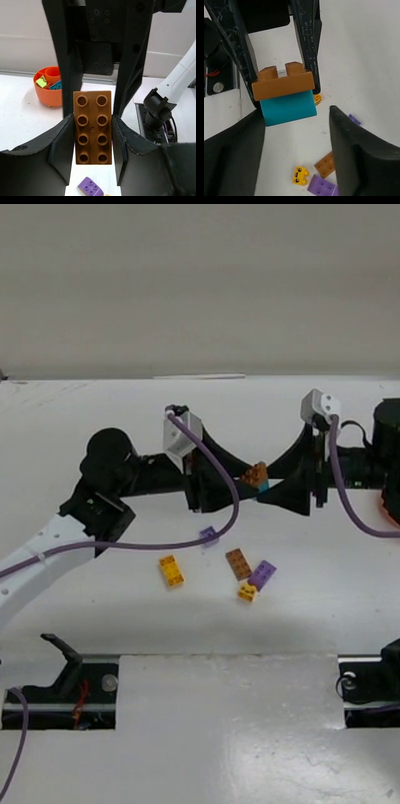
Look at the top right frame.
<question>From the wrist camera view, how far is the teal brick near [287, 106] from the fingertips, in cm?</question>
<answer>2.7</answer>
